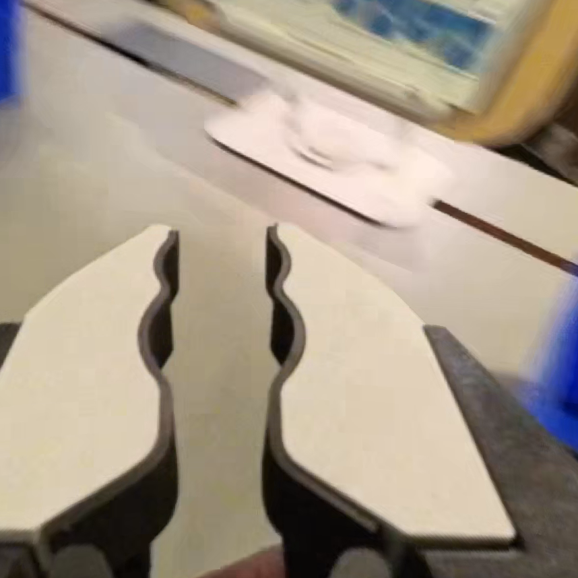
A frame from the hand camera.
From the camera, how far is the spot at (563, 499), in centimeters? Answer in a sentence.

From where the picture was taken, the spot at (563, 499) is about 7.2cm away.

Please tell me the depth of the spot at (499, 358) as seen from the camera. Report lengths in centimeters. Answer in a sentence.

In this image, the depth of the spot at (499, 358) is roughly 42.5cm.

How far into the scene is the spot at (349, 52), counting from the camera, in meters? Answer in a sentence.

From the lens, the spot at (349, 52) is about 0.440m away.

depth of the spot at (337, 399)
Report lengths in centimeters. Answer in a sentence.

The distance from the camera to the spot at (337, 399) is 8.2cm.

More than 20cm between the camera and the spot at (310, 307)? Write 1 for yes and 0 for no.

0

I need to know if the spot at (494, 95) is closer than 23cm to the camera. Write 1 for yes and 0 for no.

0

